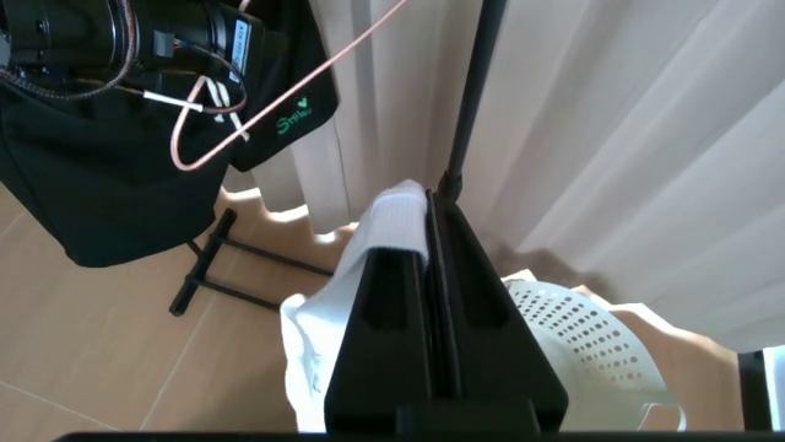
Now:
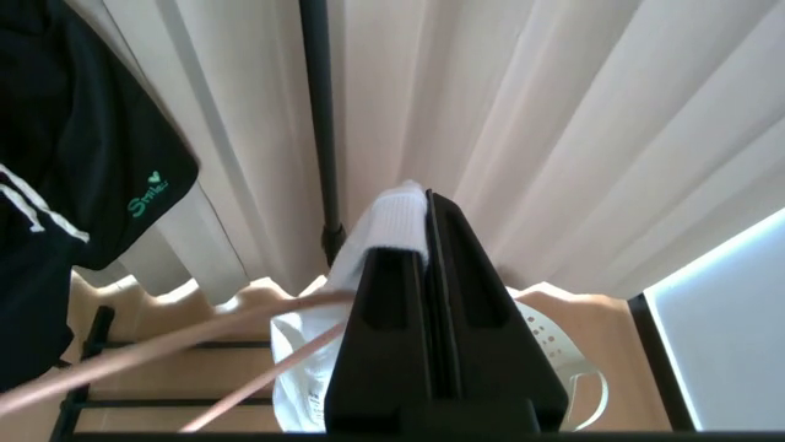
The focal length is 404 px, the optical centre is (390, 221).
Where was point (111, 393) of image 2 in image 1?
[221, 280]
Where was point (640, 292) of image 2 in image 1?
[758, 350]
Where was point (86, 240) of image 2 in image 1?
[246, 140]
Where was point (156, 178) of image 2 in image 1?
[304, 104]
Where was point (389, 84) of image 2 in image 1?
[538, 56]
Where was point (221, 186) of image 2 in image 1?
[351, 124]
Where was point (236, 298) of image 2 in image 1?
[334, 234]
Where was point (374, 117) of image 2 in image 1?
[513, 86]
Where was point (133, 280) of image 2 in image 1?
[257, 193]
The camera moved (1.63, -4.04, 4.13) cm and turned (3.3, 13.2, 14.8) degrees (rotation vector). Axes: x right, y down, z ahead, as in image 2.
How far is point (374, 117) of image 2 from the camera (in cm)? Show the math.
In image 1: (513, 86)
Lens distortion: small
Corrected for the turn = (513, 86) rotated by (-3.3, -13.2, -14.8) degrees = (383, 101)
Disparity in y = 101 - 117 = -16 px
Pixels from centre = 101 - 221 = -120 px
Depth = (focal length * move down - pixels from centre * move ahead) / disparity = (404 * (-4.04) - (-120) * 4.13) / (-16) = (-1632.16 - (-495.6)) / (-16) = -1136.56 / (-16) = 71.0 cm
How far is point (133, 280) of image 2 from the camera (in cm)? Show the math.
In image 1: (257, 193)
Lens distortion: small
Corrected for the turn = (257, 193) rotated by (-3.3, -13.2, -14.8) degrees = (144, 266)
Disparity in y = 266 - 280 = -14 px
Pixels from centre = 266 - 221 = 45 px
Depth = (focal length * move down - pixels from centre * move ahead) / disparity = (404 * (-4.04) - 45 * 4.13) / (-14) = (-1632.16 - 185.85) / (-14) = -1818.01 / (-14) = 129.9 cm
